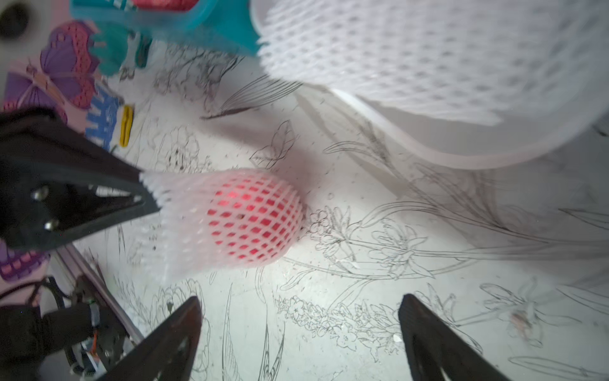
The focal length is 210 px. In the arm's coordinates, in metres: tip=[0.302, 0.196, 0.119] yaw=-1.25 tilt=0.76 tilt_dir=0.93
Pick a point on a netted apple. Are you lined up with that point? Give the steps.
Netted apple: at (254, 214)
Where the gripper would land, going straight down: (360, 264)
Error right in the picture ≈ -0.062 m
Error up in the picture ≈ 0.039 m
Picture right, in the arm's axes = (cos(yaw), sin(yaw)) = (cos(-1.25), sin(-1.25)) = (0.315, -0.949)
Picture up, in the arm's axes = (-sin(yaw), cos(yaw)) = (0.949, 0.315)
Move = error right × picture right + error up × picture up = -0.062 × (0.315, -0.949) + 0.039 × (0.949, 0.315) = (0.017, 0.071) m
Target = tip + move = (0.302, 0.196) + (0.017, 0.071) = (0.319, 0.267) m
Distance to move = √(0.017² + 0.071²) = 0.073 m
Lined up (within 0.02 m)? 0.073 ≥ 0.02, so no
